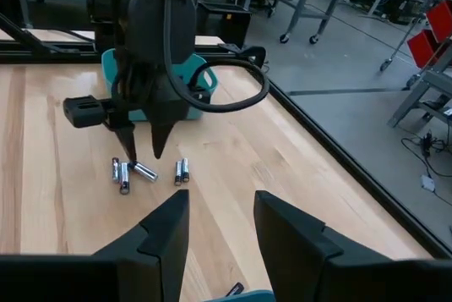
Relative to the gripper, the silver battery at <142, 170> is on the left.
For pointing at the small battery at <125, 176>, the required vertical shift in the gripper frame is down.
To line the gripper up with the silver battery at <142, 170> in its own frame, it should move 9.5 cm to the left and 11.4 cm down.
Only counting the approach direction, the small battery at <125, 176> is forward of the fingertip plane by 25.9 cm.
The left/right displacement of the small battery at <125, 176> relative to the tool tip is 11.6 cm to the left.
